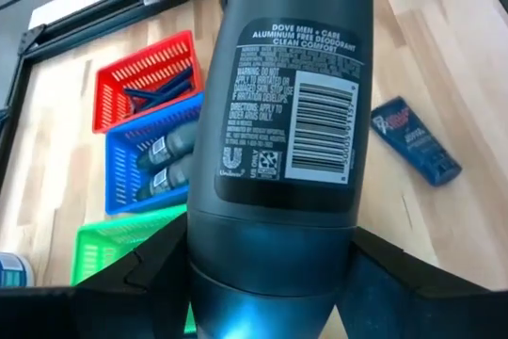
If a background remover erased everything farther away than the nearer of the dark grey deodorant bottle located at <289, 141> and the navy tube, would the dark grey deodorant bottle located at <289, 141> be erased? no
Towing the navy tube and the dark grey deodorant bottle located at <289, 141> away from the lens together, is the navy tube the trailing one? no
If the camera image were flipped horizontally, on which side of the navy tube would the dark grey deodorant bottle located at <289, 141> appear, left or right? right
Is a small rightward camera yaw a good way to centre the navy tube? yes
